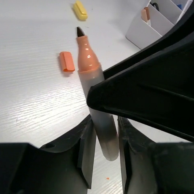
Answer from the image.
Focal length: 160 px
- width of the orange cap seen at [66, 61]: 2.2 centimeters
